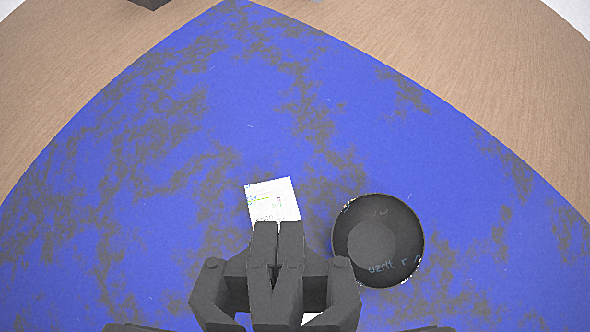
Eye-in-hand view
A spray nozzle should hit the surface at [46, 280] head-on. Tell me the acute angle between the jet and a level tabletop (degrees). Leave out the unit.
90
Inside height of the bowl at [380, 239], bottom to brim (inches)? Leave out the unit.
1.0
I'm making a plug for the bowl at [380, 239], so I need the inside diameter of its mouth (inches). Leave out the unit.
3.3
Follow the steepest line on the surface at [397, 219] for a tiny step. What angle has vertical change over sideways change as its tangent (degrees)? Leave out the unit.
50
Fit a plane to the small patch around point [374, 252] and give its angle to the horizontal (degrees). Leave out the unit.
0
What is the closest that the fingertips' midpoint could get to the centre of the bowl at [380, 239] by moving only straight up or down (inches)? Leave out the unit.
3.4
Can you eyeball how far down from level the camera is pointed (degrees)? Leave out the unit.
64
